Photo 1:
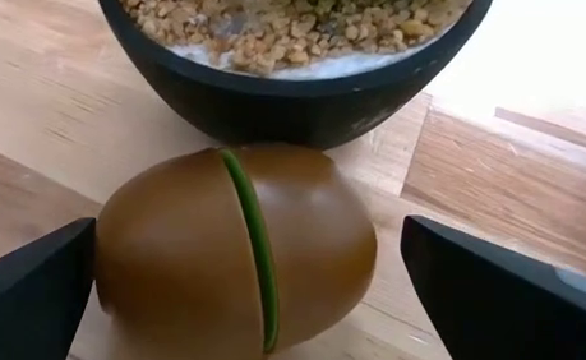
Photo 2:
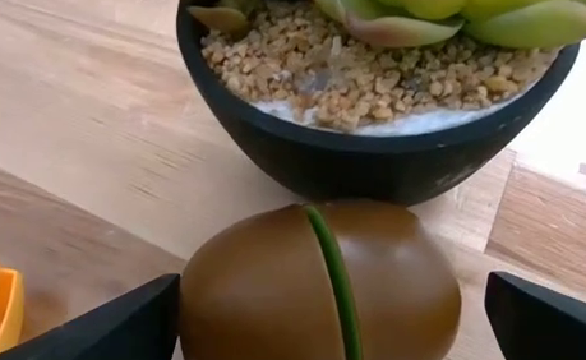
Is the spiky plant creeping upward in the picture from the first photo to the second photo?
No.
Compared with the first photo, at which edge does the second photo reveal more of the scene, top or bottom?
Top.
